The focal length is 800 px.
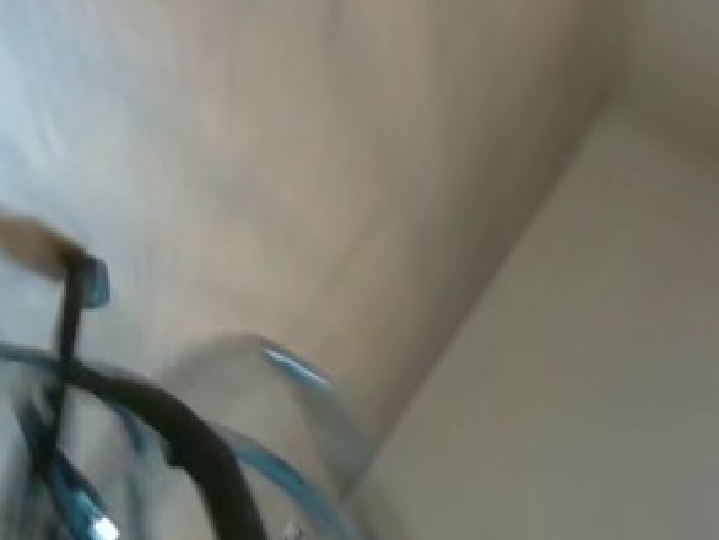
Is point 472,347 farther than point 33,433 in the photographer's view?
Yes

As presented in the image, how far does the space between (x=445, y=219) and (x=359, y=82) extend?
0.832 ft

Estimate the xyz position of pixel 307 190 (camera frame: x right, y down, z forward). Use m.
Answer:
(-0.020, -0.030, 0.299)

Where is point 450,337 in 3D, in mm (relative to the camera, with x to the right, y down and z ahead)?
(101, 77, 908)

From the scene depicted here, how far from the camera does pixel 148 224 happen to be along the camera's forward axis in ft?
0.702

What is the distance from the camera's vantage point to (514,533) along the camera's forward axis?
88.7cm

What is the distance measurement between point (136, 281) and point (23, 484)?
0.069 m

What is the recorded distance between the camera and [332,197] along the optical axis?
0.326 metres

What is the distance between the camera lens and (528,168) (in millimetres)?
711

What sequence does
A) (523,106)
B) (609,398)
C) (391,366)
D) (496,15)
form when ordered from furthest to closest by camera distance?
(609,398), (391,366), (523,106), (496,15)

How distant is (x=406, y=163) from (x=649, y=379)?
610 millimetres

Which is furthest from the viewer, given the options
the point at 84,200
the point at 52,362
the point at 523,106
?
the point at 523,106

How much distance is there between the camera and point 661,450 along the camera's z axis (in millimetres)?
877

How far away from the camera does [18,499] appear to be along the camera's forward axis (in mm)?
228

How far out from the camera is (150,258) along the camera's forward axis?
0.225 meters

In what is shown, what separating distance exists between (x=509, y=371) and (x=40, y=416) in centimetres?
75.3

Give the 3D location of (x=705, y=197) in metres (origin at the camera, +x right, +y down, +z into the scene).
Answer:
(0.385, -0.080, 0.920)

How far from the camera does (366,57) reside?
279 mm

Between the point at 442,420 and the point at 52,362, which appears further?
the point at 442,420

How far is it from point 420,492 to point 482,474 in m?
0.072

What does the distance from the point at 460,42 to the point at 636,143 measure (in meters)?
0.652

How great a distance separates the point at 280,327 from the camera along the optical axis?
1.180 ft

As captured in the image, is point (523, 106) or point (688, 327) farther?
point (688, 327)
